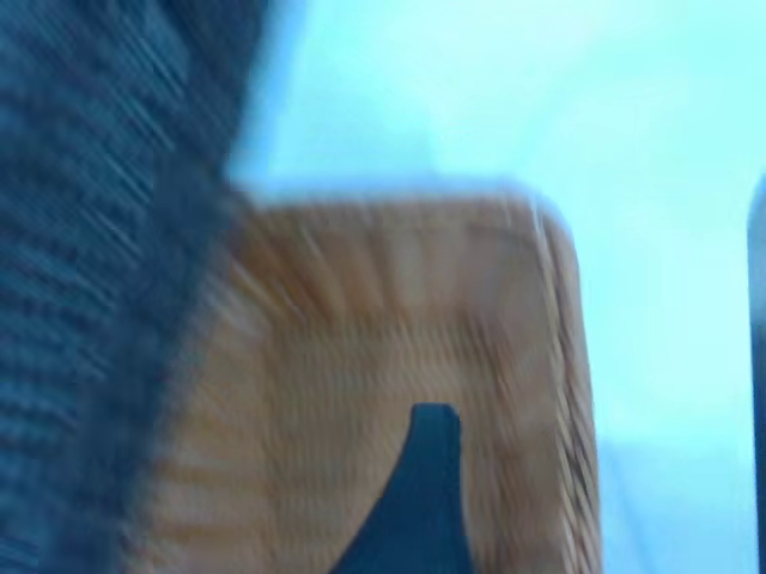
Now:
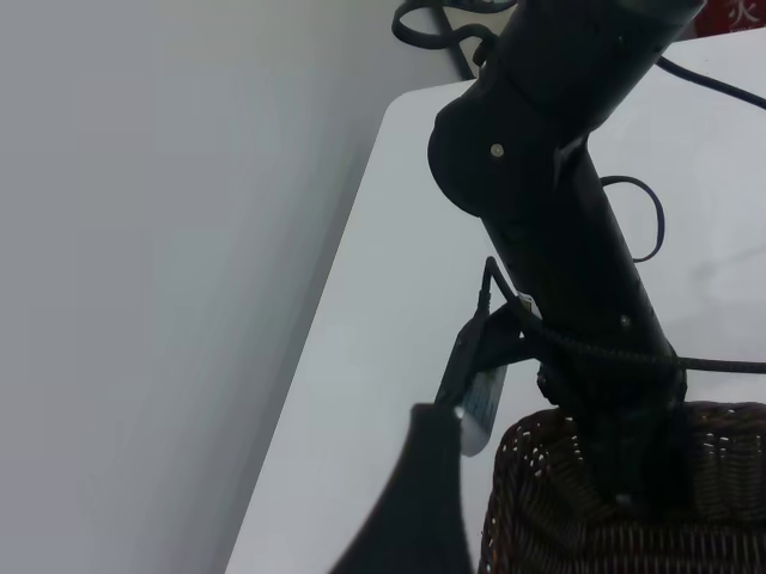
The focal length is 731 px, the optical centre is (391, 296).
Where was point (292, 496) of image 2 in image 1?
out of view
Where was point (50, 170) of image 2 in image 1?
out of view
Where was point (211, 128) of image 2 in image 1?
out of view
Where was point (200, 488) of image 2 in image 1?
out of view
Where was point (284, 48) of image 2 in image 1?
out of view
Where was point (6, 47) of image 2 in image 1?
out of view
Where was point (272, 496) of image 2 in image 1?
out of view
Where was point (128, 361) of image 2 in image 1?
out of view
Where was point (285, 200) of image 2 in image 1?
out of view
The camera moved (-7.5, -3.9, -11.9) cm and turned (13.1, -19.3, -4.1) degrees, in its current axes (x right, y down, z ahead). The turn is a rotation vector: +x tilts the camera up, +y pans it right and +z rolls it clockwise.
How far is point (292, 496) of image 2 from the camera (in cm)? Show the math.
In image 1: out of view, so can't triangulate
Estimated depth ≈ 67.9 cm
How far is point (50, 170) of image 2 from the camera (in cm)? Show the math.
In image 1: out of view, so can't triangulate
Estimated depth ≈ 60.5 cm
